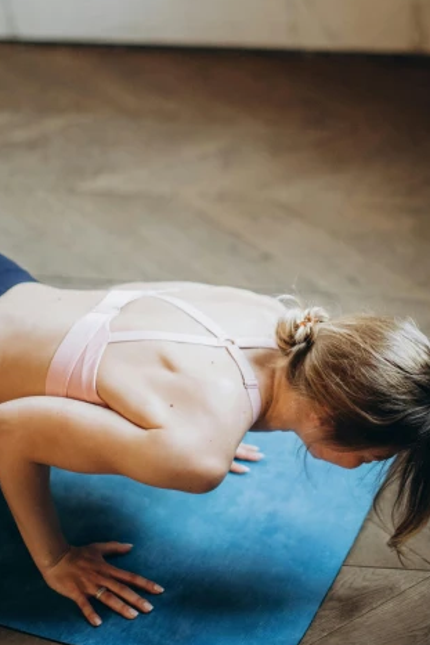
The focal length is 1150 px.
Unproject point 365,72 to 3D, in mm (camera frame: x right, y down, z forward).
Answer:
(385, -638, 2895)

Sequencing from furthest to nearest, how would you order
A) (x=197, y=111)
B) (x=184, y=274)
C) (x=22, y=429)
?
(x=197, y=111)
(x=184, y=274)
(x=22, y=429)

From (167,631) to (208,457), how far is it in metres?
0.26

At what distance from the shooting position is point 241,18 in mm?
2991

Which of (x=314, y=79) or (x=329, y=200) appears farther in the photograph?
(x=314, y=79)

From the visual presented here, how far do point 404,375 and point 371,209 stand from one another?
1.06 m

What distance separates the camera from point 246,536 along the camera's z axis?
168cm

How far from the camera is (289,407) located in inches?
59.3

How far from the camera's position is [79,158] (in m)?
2.62

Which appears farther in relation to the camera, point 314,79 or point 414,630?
point 314,79

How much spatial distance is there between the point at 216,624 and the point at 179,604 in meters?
0.06

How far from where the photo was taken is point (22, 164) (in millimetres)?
2603

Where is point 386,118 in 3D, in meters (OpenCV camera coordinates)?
(0.41, -0.49, 2.71)

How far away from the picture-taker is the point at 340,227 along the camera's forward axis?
2.35 meters

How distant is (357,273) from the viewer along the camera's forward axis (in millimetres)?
2208

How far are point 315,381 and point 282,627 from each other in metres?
0.35

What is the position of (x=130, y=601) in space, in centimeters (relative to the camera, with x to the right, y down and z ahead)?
(-11, 37, 157)

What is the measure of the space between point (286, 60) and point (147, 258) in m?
0.97

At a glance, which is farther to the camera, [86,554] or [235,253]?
[235,253]

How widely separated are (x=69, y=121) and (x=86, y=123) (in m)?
0.04

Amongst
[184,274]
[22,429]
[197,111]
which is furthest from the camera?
[197,111]

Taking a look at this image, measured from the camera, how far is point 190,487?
4.76ft

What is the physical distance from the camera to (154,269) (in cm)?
224
